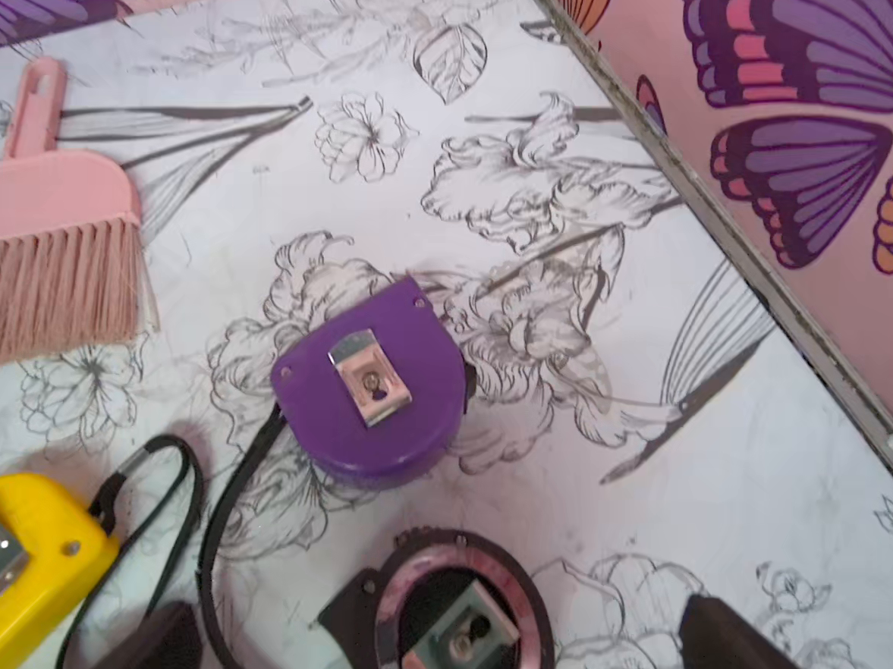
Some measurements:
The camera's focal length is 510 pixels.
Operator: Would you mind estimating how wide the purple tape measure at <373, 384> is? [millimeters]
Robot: approximately 65mm
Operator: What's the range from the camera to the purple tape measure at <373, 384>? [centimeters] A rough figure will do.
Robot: approximately 19cm
